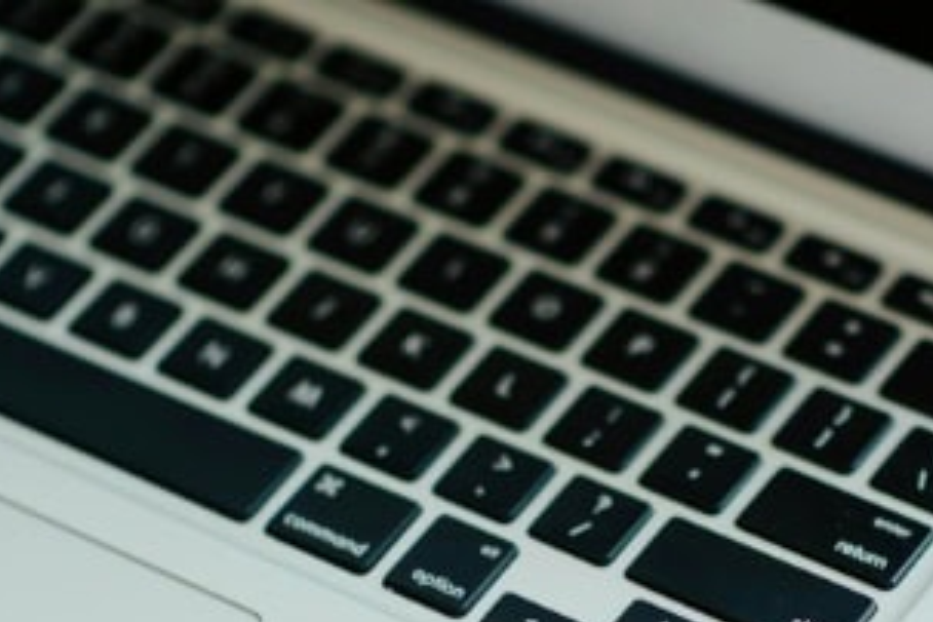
[INFO] depth reading for the shift key at (752, 592): 26.4 inches
[INFO] the enter key at (836, 531) depth from viewpoint: 26.8 inches
[INFO] the black keyboard key at (66, 398) distance from viewpoint: 28.0 inches
[INFO] depth to pixel (685, 438): 27.3 inches
[INFO] distance between the enter key at (836, 531) and pixel (685, 438): 1.4 inches
[INFO] the shift key at (752, 592) ↔ the black keyboard key at (66, 398) distance: 5.4 inches
[INFO] pixel (377, 355) distance from pixel (755, 16): 3.9 inches
